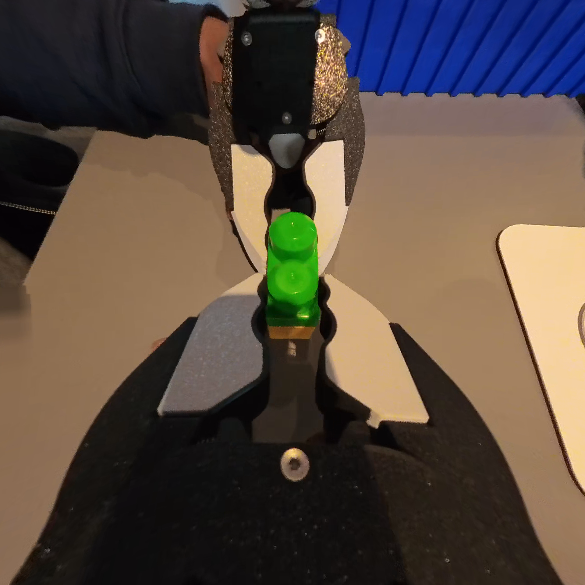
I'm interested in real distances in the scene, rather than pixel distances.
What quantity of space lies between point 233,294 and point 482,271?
0.227 metres

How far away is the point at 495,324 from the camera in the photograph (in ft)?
0.664

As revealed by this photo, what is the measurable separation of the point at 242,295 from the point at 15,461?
191 mm

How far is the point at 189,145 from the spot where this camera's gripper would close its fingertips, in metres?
0.219

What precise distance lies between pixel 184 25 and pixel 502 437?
375mm

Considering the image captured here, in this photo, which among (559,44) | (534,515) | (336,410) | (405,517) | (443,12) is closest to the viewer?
(405,517)

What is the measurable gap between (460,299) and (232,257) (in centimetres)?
19.9

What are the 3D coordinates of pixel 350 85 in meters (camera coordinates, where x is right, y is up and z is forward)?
(0.035, 0.124, 0.147)

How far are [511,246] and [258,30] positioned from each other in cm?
26.0

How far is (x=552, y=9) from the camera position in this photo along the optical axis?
242 millimetres

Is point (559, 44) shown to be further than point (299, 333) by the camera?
Yes

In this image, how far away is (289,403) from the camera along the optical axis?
0.174 meters

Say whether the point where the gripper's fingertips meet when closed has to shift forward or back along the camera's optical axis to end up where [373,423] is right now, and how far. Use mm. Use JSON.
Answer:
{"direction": "back", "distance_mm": 81}

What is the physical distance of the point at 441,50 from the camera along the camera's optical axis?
0.881 ft

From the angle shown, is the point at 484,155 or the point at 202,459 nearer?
the point at 202,459

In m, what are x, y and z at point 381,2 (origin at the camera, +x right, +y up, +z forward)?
(0.084, 0.273, 0.231)

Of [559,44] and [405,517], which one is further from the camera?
[559,44]

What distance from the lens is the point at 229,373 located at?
0.073m

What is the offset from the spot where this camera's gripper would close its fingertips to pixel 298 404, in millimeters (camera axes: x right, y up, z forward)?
(4, -87, 30)

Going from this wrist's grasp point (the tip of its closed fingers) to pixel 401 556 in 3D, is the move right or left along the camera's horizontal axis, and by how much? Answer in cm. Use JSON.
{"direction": "right", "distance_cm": 1.7}

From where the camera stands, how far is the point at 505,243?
0.228m

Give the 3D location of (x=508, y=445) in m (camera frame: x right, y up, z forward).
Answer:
(0.150, -0.106, 0.170)

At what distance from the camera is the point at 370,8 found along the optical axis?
23.4 cm

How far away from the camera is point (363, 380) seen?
72 millimetres

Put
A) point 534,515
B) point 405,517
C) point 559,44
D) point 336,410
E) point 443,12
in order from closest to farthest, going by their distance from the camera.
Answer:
point 405,517 < point 336,410 < point 534,515 < point 443,12 < point 559,44

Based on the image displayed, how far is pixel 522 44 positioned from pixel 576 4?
3.9cm

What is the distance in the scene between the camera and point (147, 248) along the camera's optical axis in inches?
8.46
